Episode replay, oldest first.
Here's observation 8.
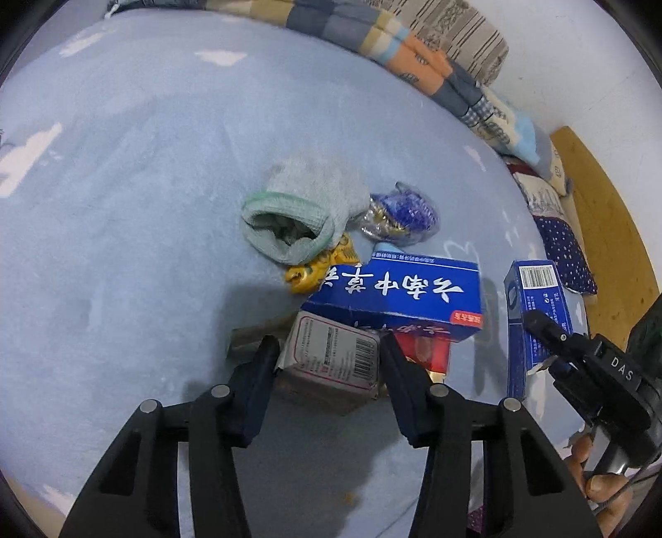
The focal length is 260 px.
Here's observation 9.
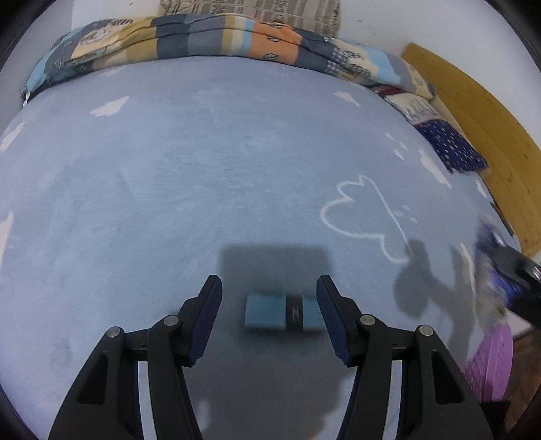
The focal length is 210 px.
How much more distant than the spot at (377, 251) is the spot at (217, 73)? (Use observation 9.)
18.0 cm
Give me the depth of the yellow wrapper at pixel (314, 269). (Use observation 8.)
14.7 cm
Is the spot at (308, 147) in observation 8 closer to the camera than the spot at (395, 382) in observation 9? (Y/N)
N
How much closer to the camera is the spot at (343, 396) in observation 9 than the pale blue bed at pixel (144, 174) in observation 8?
2.1 cm
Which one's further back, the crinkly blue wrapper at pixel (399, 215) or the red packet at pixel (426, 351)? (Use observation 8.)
The crinkly blue wrapper
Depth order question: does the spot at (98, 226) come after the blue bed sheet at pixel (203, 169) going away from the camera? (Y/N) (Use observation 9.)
N
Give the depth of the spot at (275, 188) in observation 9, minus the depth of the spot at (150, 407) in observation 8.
14.0 cm
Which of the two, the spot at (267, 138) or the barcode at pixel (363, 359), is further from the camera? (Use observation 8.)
The spot at (267, 138)
